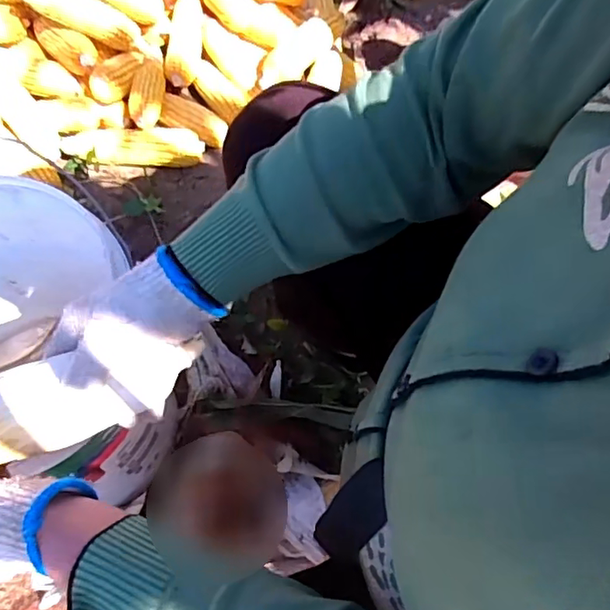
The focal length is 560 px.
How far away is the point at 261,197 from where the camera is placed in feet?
1.23

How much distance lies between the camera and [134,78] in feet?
2.88

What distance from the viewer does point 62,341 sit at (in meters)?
0.39

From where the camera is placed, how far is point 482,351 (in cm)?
25.2

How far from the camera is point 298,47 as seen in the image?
3.123 feet

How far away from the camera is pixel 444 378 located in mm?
260

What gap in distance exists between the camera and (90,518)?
0.33m

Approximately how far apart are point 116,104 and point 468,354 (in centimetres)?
82.1

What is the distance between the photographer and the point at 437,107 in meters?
0.35

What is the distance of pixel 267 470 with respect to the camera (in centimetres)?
76.2

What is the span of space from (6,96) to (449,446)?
938 mm

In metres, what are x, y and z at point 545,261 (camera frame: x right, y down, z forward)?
(0.101, -0.016, 0.250)

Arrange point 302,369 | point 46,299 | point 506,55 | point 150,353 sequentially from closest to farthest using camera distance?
point 506,55 → point 150,353 → point 46,299 → point 302,369

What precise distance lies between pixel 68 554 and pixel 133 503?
415 millimetres

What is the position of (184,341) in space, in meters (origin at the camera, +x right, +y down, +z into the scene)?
(-0.089, 0.029, 0.406)

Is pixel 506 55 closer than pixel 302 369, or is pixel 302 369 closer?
pixel 506 55

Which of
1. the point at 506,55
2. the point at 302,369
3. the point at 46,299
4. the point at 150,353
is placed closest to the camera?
the point at 506,55

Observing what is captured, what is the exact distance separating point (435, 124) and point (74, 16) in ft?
2.49

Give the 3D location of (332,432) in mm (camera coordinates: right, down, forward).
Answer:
(37, 188, 788)

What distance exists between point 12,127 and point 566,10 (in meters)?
0.87

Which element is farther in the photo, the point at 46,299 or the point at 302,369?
the point at 302,369
